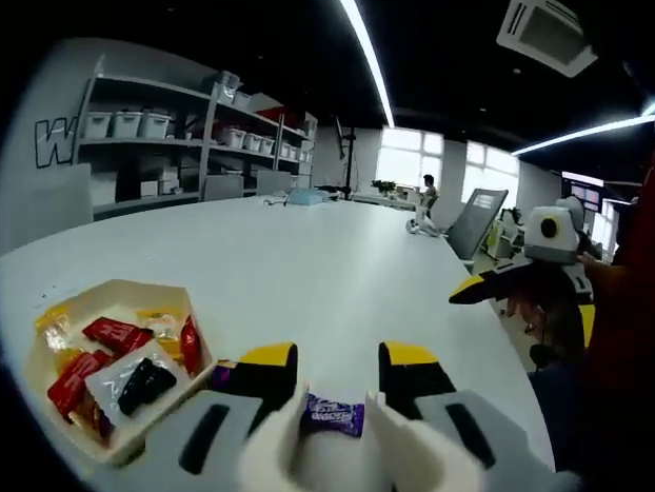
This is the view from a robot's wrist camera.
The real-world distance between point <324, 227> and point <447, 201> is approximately 5.4 m.
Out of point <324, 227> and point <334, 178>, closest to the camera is point <324, 227>.
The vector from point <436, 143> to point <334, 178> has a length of 2.9 m.
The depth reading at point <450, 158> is 4.7 m.
